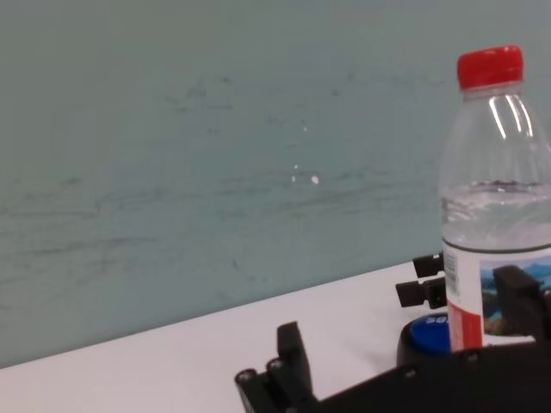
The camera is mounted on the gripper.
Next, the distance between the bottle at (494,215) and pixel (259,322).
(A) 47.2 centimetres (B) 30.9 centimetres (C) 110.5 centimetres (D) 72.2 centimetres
B
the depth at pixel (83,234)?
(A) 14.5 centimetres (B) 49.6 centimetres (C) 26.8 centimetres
B
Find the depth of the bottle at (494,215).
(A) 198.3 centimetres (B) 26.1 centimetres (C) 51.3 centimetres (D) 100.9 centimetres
B
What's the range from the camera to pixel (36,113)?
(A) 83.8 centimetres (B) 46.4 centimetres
B
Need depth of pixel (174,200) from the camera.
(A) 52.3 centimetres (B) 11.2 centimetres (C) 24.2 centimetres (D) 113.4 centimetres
A
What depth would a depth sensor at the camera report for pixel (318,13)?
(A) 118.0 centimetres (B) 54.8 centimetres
B
